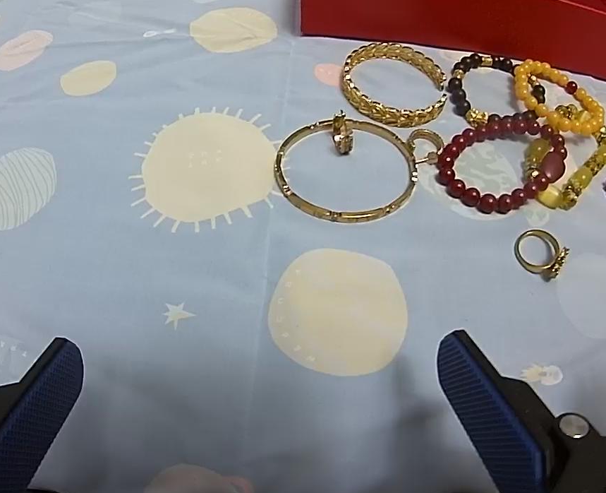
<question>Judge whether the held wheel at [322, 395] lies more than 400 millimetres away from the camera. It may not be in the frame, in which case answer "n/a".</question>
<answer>n/a</answer>
